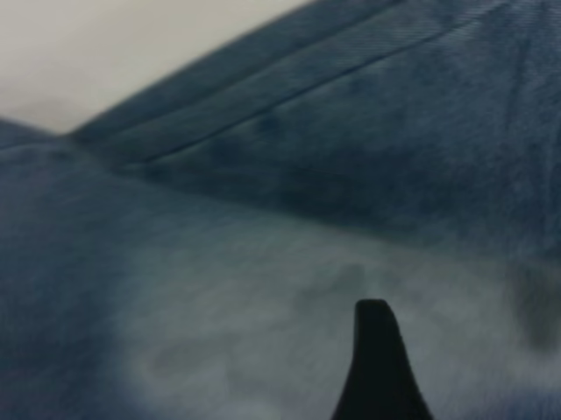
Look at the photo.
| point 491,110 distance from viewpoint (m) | 0.21 |
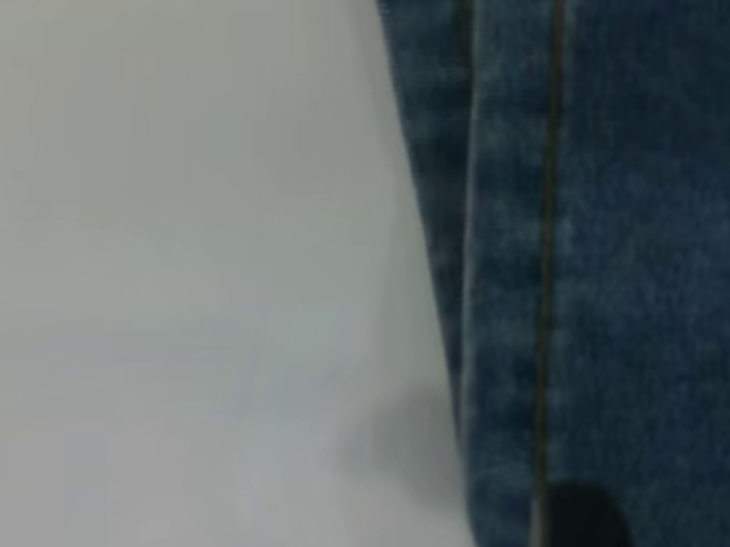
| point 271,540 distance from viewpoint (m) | 0.23 |
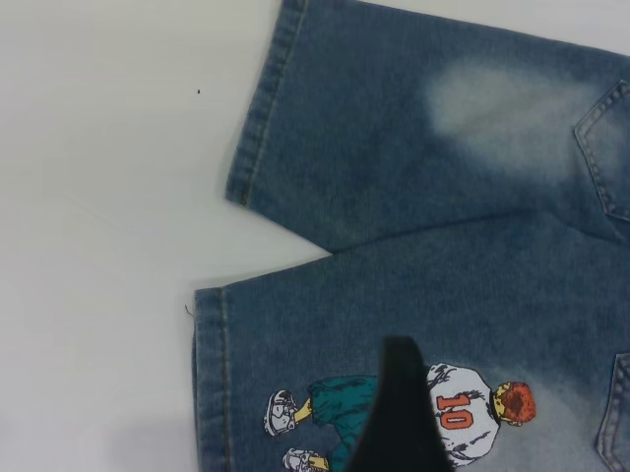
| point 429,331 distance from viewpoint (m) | 0.36 |
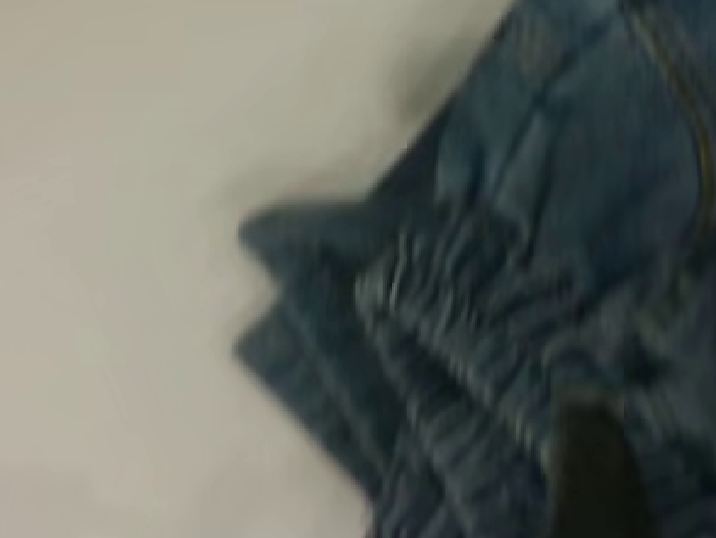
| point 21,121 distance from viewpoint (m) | 0.36 |
